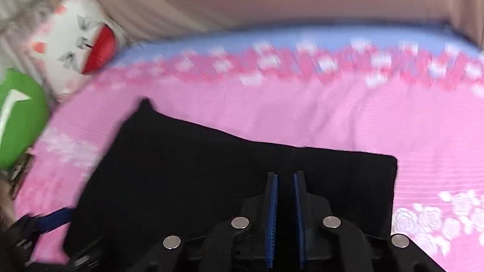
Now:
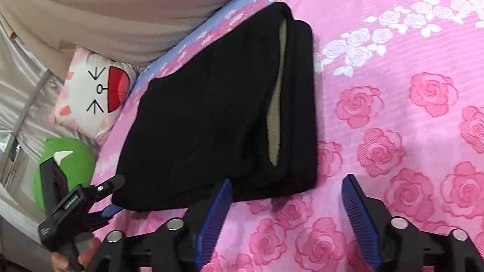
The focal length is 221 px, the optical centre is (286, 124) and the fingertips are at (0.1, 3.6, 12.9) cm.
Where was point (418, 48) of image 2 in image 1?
[473, 257]
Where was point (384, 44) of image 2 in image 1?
[450, 242]
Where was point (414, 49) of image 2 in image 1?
[470, 257]
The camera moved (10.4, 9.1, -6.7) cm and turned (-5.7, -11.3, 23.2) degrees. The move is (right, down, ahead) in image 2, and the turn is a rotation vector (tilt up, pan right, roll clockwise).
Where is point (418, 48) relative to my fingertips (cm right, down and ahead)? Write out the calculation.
In image 1: (473, 257)
Lens distortion: too large to triangulate
Estimated depth ≈ 14.9 cm
Right of the camera ≈ 10.7 cm
Down from the camera ≈ -6.2 cm
Offset = (right, down, depth) − fingertips = (10.7, -6.2, 14.9) − (0.1, 3.6, 12.9) = (10.6, -9.8, 2.0) cm
Would closing now pinch that exact spot? no
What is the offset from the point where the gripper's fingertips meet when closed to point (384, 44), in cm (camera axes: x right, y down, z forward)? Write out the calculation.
In image 1: (450, 242)
Lens distortion: too large to triangulate
Estimated depth ≈ 16.9 cm
Right of the camera ≈ 8.5 cm
Down from the camera ≈ -6.9 cm
Offset = (right, down, depth) − fingertips = (8.5, -6.9, 16.9) − (0.1, 3.6, 12.9) = (8.4, -10.5, 4.0) cm
Would closing now pinch that exact spot? no
